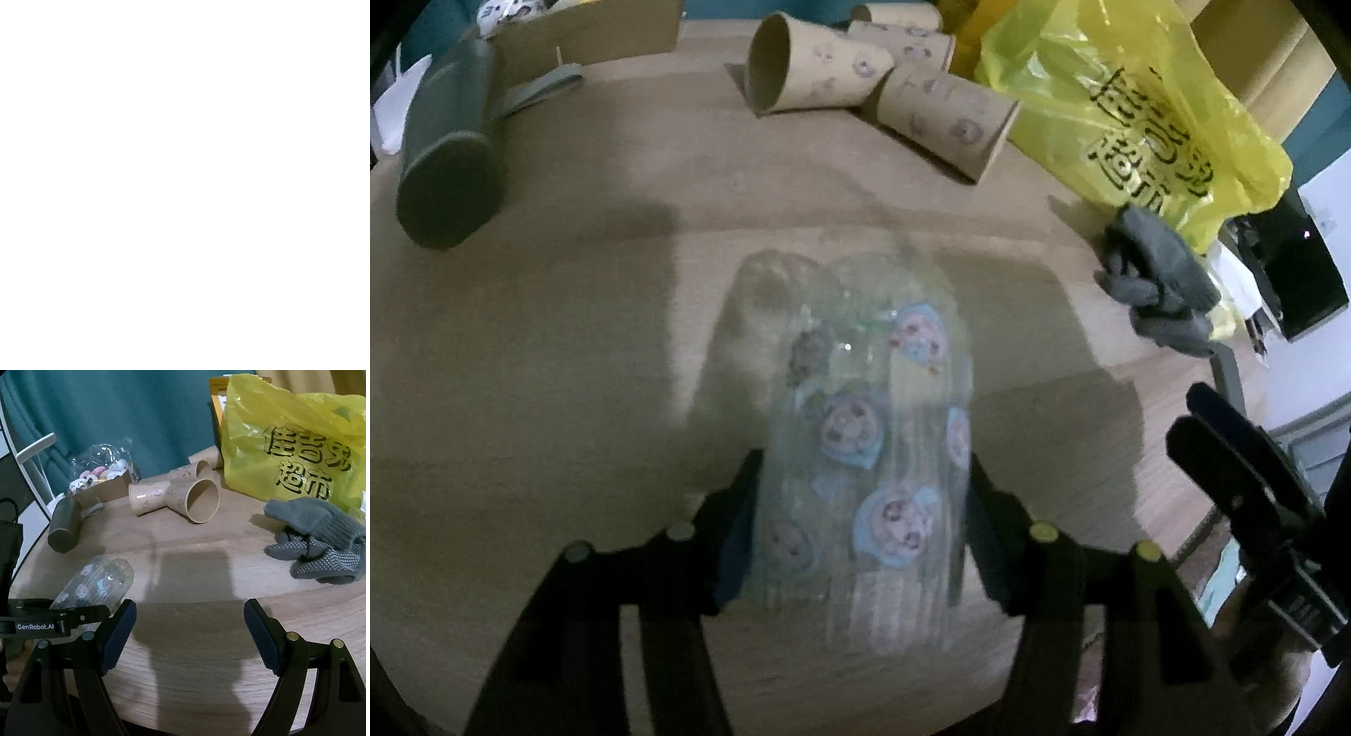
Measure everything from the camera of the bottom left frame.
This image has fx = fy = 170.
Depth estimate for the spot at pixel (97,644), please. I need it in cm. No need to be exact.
~7 cm.
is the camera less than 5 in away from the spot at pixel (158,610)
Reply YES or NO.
NO.
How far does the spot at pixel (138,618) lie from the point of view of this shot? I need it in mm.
~194 mm.
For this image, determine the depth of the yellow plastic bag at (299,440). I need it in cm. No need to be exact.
~19 cm.
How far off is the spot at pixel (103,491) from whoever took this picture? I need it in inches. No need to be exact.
~18 in.
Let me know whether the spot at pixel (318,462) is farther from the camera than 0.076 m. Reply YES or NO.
YES.
